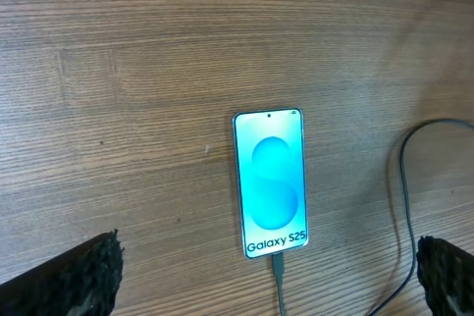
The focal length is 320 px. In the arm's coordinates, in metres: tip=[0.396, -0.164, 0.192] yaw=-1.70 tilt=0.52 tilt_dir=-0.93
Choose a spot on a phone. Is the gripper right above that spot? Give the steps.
Phone: at (268, 130)
Going straight down, the gripper lands at: (186, 155)
Gap right in the image ≈ 0.076 m
Gap up in the image ≈ 0.023 m
Image right, in the arm's axes = (cos(yaw), sin(yaw)) = (cos(-1.70), sin(-1.70)) = (-0.129, -0.992)
Image up, in the arm's axes = (-sin(yaw), cos(yaw)) = (0.992, -0.129)
Move = gap right × image right + gap up × image up = 0.076 × (-0.129, -0.992) + 0.023 × (0.992, -0.129) = (0.013, -0.078) m
New position = tip + move = (0.396, -0.164) + (0.013, -0.078) = (0.409, -0.242) m
Distance to move = √(0.013² + (-0.078)²) = 0.079 m
Lined up (within 0.02 m)? 0.079 ≥ 0.02, so no
